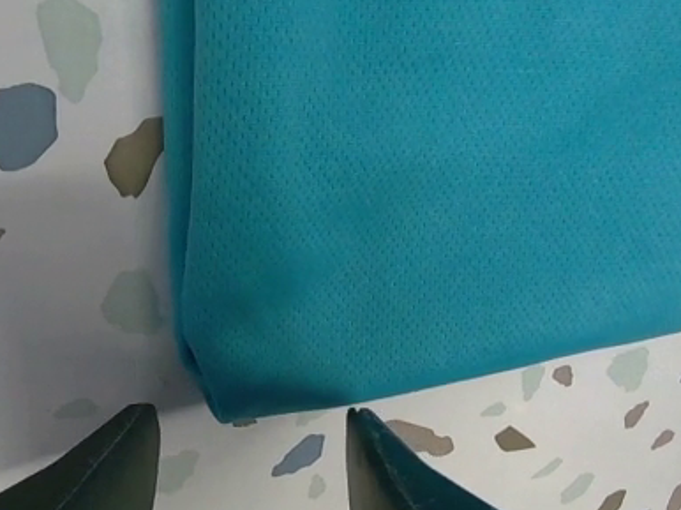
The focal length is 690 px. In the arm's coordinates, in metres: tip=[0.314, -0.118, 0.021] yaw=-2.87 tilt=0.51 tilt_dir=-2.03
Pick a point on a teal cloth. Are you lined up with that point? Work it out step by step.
Teal cloth: pixel (494, 122)
Spot straight below the gripper: (245, 411)
Gap right in the image ~ 0.055 m
Gap up in the image ~ 0.059 m
Image right, in the arm's axes = (cos(yaw), sin(yaw)) = (cos(-2.87), sin(-2.87)) = (-0.963, -0.268)
Image up, in the arm's axes = (-sin(yaw), cos(yaw)) = (0.268, -0.963)
Move = gap right * image right + gap up * image up = 0.055 * (-0.963, -0.268) + 0.059 * (0.268, -0.963) = (-0.037, -0.072) m
Target = tip + move = (0.314, -0.118) + (-0.037, -0.072) = (0.277, -0.190) m
Distance to move = sqrt((-0.037)**2 + (-0.072)**2) = 0.081 m
Lined up (within 0.02 m)? 0.081 >= 0.02, so no
